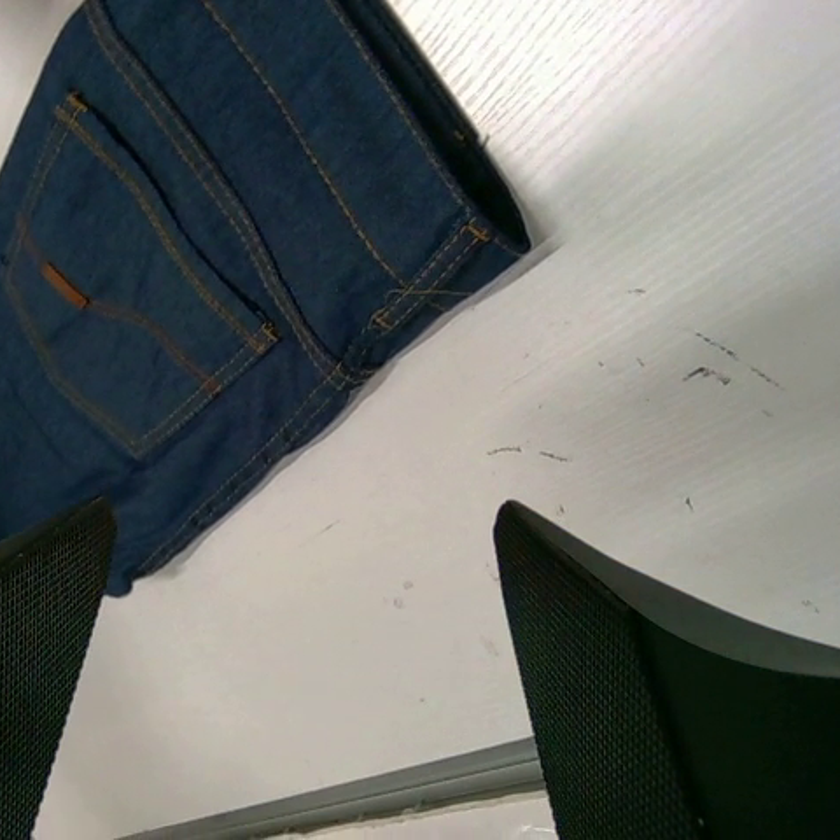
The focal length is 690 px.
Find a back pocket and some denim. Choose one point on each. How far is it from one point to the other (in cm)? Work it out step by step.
Back pocket: at (139, 331), depth ~ 36.3 cm
Denim: at (247, 196), depth ~ 28.9 cm
Gap in the image plane ~ 8.1 cm
Depth gap = 36.3 - 28.9 = 7.4 cm
Straight-line distance = sqrt(gap in the image plane**2 + depth gap**2) = sqrt(8.1**2 + 7.4**2) = 11.0 cm
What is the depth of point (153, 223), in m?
0.32
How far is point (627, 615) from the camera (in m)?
0.08
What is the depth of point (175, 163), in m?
0.30
